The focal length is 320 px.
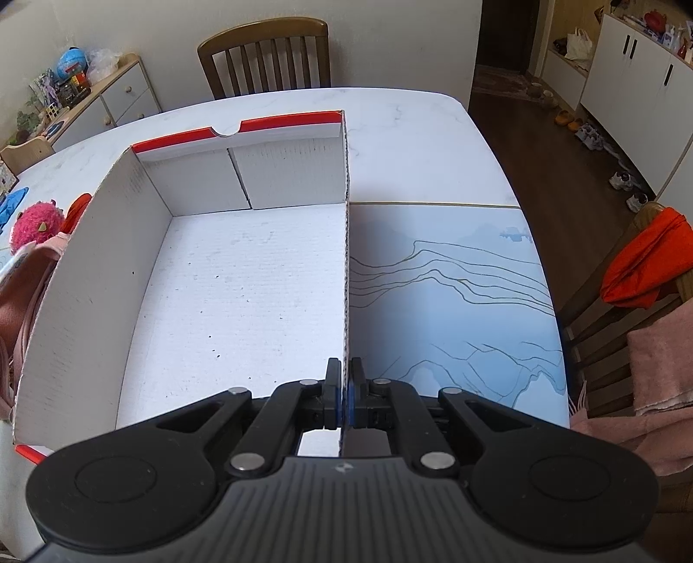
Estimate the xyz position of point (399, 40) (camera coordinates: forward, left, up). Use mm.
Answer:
(822, -183, 783)

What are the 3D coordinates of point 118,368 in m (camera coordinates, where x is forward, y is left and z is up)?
(0.186, 0.168, -0.068)

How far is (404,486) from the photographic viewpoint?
45mm

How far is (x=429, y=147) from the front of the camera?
330 millimetres

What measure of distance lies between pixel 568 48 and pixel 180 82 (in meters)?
2.543

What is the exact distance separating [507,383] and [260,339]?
178 millimetres

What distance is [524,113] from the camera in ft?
5.345

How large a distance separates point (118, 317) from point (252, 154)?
159 mm

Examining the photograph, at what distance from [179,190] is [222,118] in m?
0.238

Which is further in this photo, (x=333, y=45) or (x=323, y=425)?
(x=333, y=45)

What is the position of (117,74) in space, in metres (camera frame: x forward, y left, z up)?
(0.724, 0.794, 0.712)

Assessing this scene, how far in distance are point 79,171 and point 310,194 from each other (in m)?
0.507

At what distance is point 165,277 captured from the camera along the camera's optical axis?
232 mm

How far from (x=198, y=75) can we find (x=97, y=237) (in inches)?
43.03

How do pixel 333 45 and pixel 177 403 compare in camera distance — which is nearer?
pixel 177 403

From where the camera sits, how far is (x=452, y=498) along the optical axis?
4.1 centimetres

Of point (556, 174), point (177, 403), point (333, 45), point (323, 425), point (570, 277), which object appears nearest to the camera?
point (323, 425)

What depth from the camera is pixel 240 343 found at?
217 mm

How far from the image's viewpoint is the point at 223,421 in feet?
0.211

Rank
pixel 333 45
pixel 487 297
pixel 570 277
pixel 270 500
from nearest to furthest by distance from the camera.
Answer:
pixel 270 500 → pixel 487 297 → pixel 333 45 → pixel 570 277

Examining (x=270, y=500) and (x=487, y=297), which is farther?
(x=487, y=297)

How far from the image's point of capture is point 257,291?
0.769 ft

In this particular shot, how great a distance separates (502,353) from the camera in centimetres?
20.3
